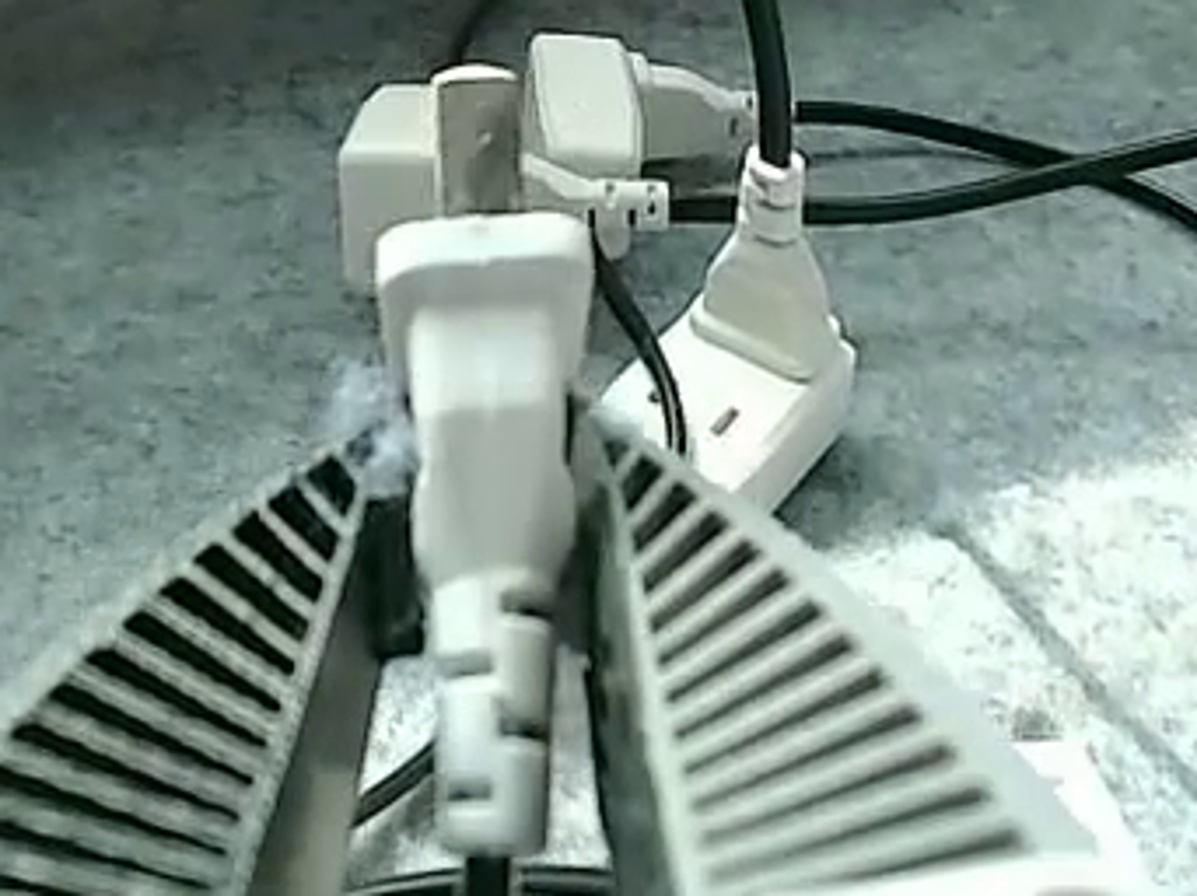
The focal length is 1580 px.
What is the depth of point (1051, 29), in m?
0.411
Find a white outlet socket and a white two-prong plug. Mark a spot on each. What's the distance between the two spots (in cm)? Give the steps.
White outlet socket: at (743, 372), depth ≈ 26.1 cm
White two-prong plug: at (488, 372), depth ≈ 12.1 cm
Gap in the image plane ≈ 4.1 cm
Depth gap = 26.1 - 12.1 = 14.0 cm
Distance = √(gap in the image plane² + depth gap²) = √(4.1² + 14.0²) = 14.6 cm
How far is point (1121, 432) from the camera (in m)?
0.282
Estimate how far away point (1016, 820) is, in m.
0.083
